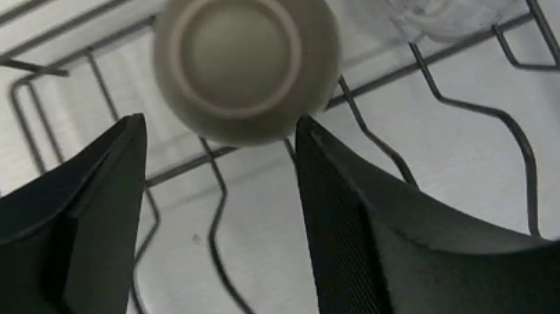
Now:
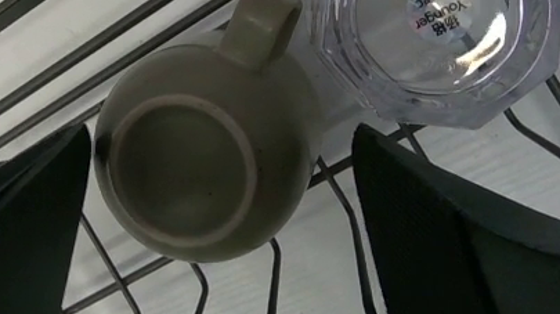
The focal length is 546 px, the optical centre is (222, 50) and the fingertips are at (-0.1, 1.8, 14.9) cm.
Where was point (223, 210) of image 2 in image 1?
[270, 85]
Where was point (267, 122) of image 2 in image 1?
[311, 19]
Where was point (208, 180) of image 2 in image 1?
[258, 60]
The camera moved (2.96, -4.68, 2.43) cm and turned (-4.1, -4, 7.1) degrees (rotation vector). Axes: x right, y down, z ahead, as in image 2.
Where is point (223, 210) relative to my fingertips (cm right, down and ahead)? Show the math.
Match in image 1: (270, 85)
Lens distortion: small
Corrected for the turn = (270, 85) rotated by (4.1, 4, -7.1) degrees = (310, 37)
Shift in y = 37 - 210 = -173 px
Pixels from centre = 37 - 50 = -13 px
Depth = (focal length * move down - pixels from centre * move ahead) / shift = (546 * (-4.68) - (-13) * 2.43) / (-173) = (-2555.28 - (-31.59)) / (-173) = -2523.69 / (-173) = 14.6 cm
Right of the camera = (x - centre x) * depth / focal length = (223 - 222) * 14.6 / 546 = 0.0 cm
Down from the camera = (y - centre y) * depth / focal length = (210 - 50) * 14.6 / 546 = 4.3 cm
Offset = (right, down, depth) - fingertips = (0.0, 4.3, 14.6) - (-0.1, 1.8, 14.9) = (0.1, 2.5, -0.3) cm
Is that point where the fingertips would close? maybe
